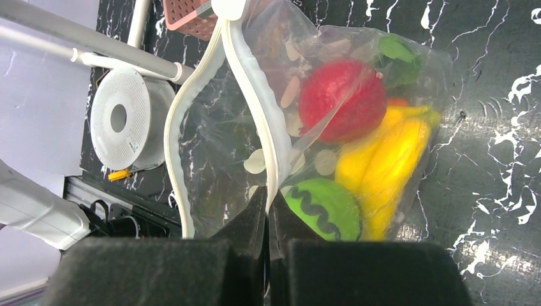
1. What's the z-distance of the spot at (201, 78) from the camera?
about 16.5 cm
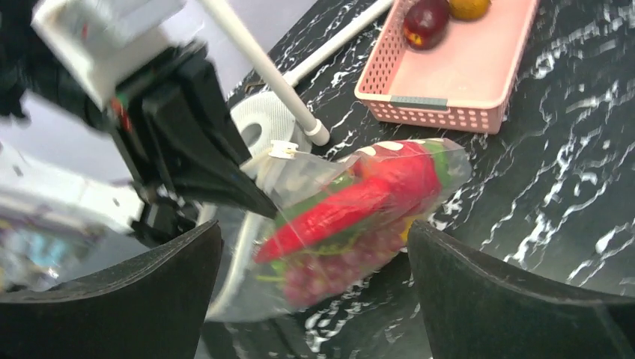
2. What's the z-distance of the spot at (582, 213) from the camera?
about 36.8 cm
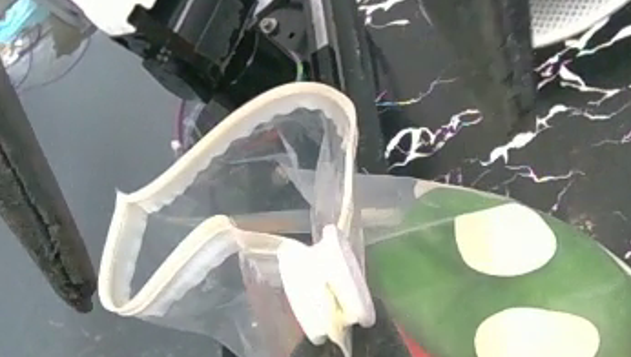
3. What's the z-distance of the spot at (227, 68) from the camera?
about 54.6 cm
